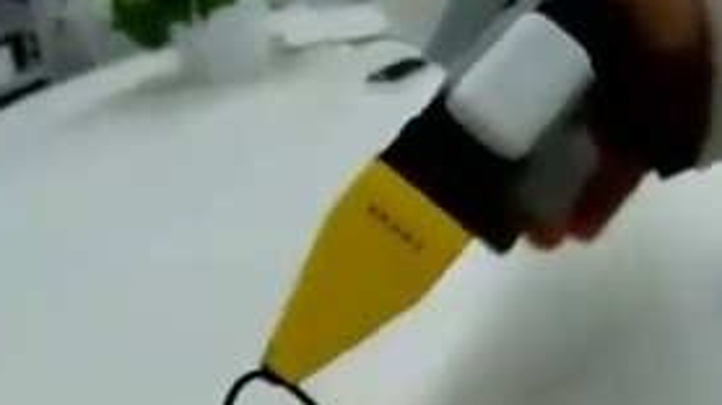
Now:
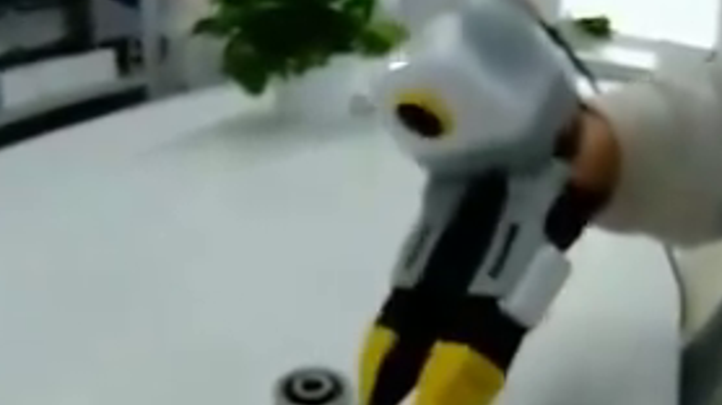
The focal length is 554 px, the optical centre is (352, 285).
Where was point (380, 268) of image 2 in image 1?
hidden
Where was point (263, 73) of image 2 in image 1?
[165, 23]
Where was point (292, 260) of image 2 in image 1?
[231, 244]
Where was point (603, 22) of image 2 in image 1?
out of view
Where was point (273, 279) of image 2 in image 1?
[208, 277]
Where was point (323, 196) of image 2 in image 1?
[257, 149]
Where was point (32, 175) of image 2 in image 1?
out of view
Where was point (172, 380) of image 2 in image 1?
out of view
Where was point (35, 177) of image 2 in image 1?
out of view
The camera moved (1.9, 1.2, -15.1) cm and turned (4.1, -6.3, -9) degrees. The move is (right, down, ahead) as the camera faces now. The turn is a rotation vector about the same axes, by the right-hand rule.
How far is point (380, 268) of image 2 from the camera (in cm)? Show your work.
In image 1: hidden, so can't triangulate
Depth by eye ~ 44.8 cm
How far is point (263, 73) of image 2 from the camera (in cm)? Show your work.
In image 1: (165, 23)
Lens distortion: too large to triangulate
Depth by eye ~ 86.3 cm
